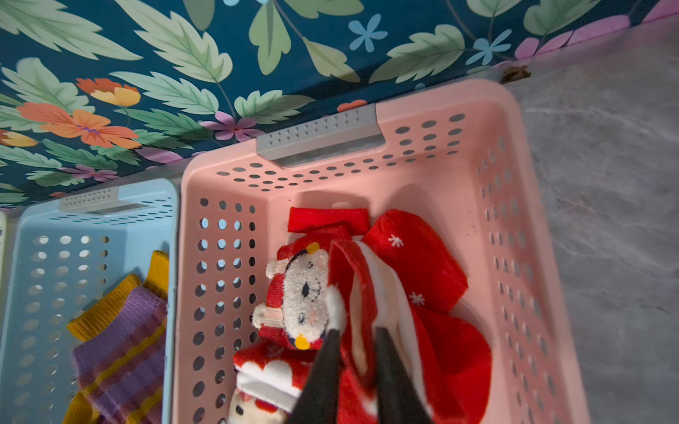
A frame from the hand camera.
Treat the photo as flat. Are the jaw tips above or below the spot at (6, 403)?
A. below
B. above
B
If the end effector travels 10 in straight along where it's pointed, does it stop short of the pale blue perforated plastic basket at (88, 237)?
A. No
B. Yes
A
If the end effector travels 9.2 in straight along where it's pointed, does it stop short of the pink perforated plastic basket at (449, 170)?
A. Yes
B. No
B
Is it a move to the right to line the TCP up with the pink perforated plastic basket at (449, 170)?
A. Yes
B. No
A
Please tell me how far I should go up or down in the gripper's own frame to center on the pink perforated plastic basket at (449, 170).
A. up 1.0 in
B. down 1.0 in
A
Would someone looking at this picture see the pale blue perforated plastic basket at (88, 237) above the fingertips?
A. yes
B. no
A
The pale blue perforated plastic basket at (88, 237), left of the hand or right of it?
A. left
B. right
A
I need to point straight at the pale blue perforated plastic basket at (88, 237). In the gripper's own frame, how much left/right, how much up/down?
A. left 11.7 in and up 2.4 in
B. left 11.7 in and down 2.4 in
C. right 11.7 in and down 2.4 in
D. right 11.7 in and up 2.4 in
B
